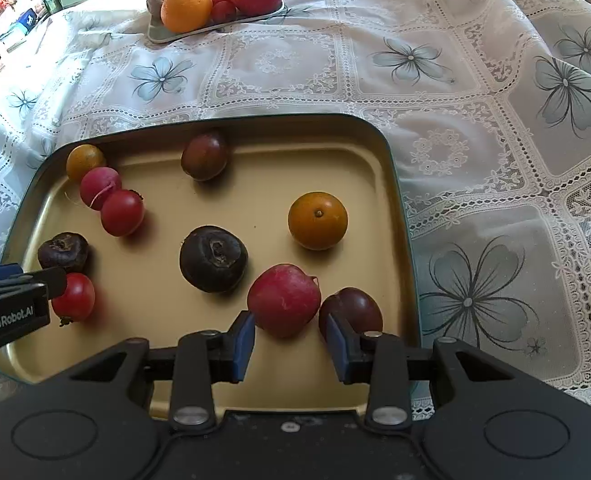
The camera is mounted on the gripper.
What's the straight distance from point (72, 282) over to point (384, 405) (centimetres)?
22.7 cm.
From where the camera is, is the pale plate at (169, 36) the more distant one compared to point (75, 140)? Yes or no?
Yes.
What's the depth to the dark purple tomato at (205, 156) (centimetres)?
24.1 cm.
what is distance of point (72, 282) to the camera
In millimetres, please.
202 mm.
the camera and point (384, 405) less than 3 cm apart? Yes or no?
No.
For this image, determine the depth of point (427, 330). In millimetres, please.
186 mm.
